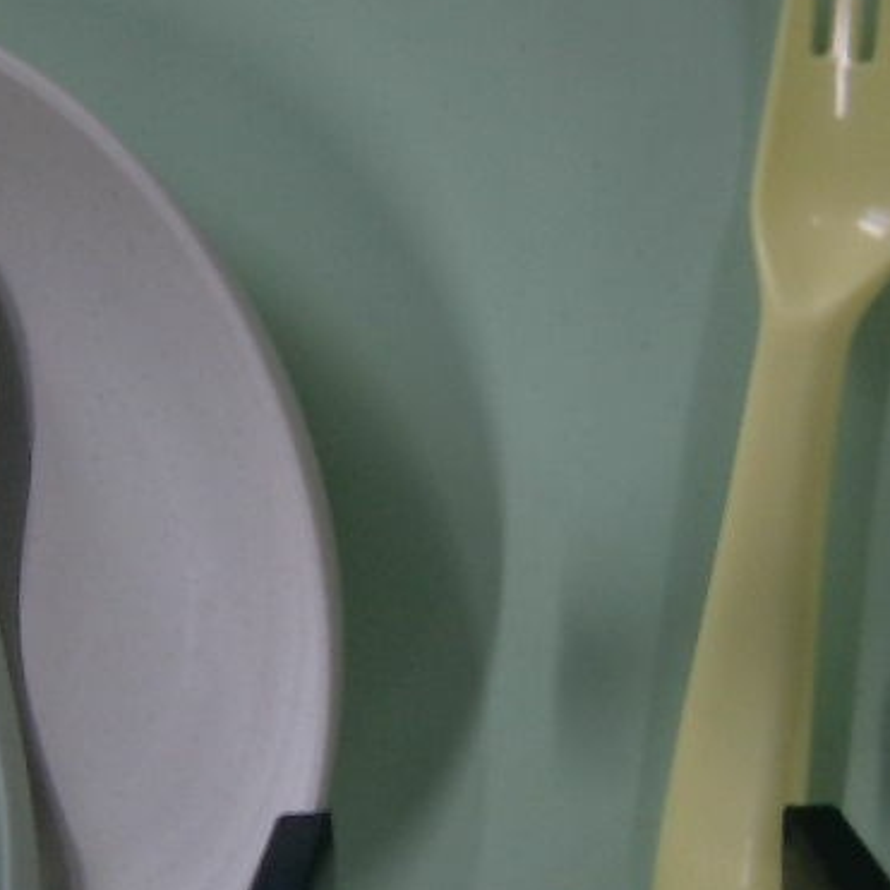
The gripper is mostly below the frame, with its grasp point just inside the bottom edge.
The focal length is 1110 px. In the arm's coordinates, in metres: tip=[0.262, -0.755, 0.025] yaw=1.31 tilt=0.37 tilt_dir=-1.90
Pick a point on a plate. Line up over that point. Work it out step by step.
Plate: pixel (166, 598)
Going straight down, the gripper lands at: (594, 812)
Offset right in the image ≈ -0.076 m
Offset up in the image ≈ 0.033 m
Image right, in the arm's axes = (cos(yaw), sin(yaw)) = (cos(1.31), sin(1.31)) = (0.258, 0.966)
Image up, in the arm's axes = (-sin(yaw), cos(yaw)) = (-0.966, 0.258)
Move = offset right × image right + offset up × image up = -0.076 × (0.258, 0.966) + 0.033 × (-0.966, 0.258) = (-0.051, -0.065) m
Goal = tip + move = (0.262, -0.755) + (-0.051, -0.065) = (0.211, -0.820) m
Distance to move = √((-0.051)² + (-0.065)²) = 0.083 m
Lined up to begin with (within 0.02 m)? 0.083 ≥ 0.02, so no
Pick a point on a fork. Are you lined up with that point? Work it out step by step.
Fork: pixel (855, 159)
Going straight down, the gripper lands at: (594, 812)
Offset right in the image ≈ 0.040 m
Offset up in the image ≈ 0.099 m
Image right, in the arm's axes = (cos(yaw), sin(yaw)) = (cos(1.31), sin(1.31)) = (0.258, 0.966)
Image up, in the arm's axes = (-sin(yaw), cos(yaw)) = (-0.966, 0.258)
Move = offset right × image right + offset up × image up = 0.040 × (0.258, 0.966) + 0.099 × (-0.966, 0.258) = (-0.085, 0.064) m
Goal = tip + move = (0.262, -0.755) + (-0.085, 0.064) = (0.177, -0.691) m
Distance to move = √((-0.085)² + 0.064²) = 0.106 m
Lined up (within 0.02 m)? 0.106 ≥ 0.02, so no
